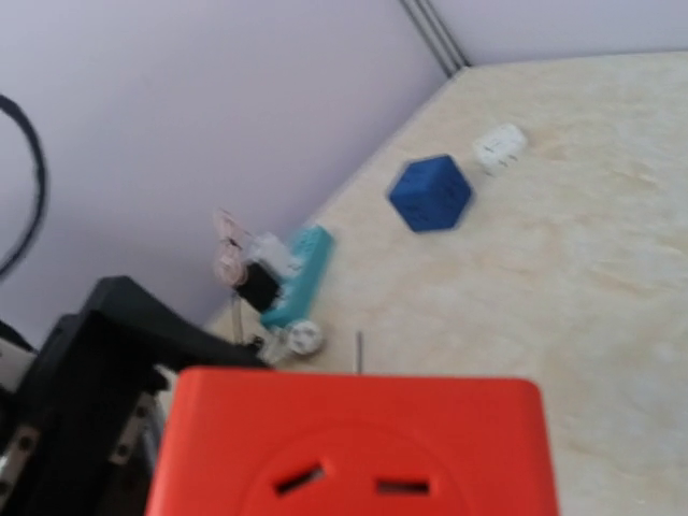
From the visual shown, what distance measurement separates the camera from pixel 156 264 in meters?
0.776

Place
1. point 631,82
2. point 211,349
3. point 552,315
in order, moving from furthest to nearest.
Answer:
point 631,82, point 552,315, point 211,349

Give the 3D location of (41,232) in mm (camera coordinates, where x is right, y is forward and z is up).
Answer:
(-405, 692, 35)

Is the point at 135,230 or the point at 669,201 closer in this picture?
the point at 669,201

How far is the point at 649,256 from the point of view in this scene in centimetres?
38.5

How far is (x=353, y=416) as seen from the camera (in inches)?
3.05

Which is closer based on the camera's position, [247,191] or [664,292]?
[664,292]

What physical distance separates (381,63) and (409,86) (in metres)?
0.065

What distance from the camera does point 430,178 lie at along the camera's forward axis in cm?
54.9

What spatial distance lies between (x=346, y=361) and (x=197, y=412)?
0.452 metres

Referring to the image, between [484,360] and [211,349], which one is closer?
[211,349]

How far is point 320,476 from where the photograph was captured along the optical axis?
2.88 inches

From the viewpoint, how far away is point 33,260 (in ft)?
2.280

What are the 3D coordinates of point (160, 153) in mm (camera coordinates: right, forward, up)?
(-249, 741, 148)

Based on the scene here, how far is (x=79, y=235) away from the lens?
28.20 inches

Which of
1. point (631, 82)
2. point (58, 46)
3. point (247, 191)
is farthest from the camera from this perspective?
point (247, 191)

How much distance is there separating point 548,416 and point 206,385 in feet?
1.060

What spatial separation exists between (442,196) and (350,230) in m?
0.181

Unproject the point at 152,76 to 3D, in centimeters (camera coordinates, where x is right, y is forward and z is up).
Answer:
(-25.6, 71.0, 24.9)

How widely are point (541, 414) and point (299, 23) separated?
31.71 inches

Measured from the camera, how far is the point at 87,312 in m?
0.214

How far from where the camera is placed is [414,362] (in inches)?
18.32
